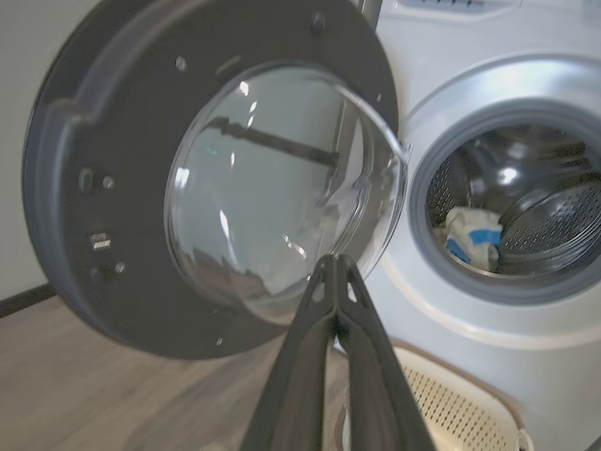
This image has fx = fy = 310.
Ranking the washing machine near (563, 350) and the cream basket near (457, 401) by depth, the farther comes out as the cream basket.
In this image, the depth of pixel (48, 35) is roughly 68 cm.
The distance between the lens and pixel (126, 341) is 28 cm.
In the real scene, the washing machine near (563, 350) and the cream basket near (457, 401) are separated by 23 cm, point to point.
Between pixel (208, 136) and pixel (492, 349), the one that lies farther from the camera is pixel (492, 349).
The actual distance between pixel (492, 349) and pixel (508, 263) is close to 23 cm.
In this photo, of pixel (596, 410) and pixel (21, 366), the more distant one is pixel (21, 366).
